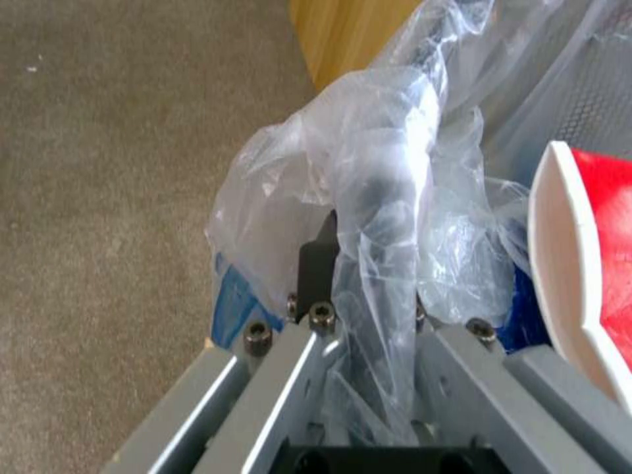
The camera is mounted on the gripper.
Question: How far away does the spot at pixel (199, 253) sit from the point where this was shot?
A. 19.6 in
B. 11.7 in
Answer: A.

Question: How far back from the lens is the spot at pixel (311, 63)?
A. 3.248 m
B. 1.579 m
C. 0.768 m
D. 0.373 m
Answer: C.

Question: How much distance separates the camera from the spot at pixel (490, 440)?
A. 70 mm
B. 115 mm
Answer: A.

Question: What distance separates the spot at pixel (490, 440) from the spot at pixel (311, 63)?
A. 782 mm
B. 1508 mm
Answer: A.

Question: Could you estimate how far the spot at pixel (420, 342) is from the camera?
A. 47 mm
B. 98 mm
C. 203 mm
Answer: B.

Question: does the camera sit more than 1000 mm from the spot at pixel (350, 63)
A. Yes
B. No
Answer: B.

